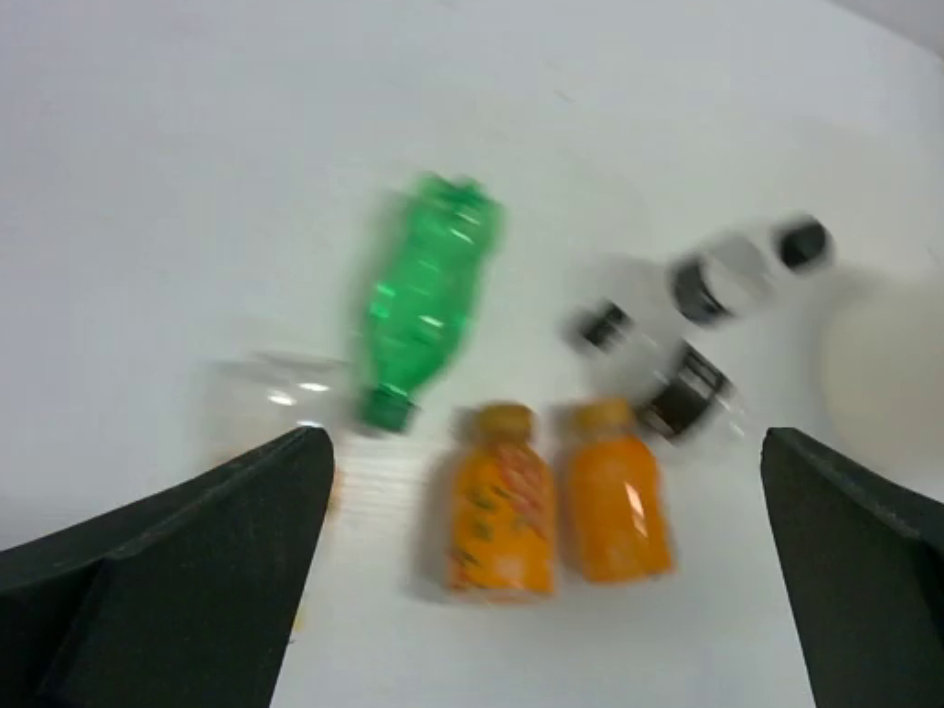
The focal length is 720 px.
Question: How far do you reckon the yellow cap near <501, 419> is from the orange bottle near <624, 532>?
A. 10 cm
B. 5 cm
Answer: A

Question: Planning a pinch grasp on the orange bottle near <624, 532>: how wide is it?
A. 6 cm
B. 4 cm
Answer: A

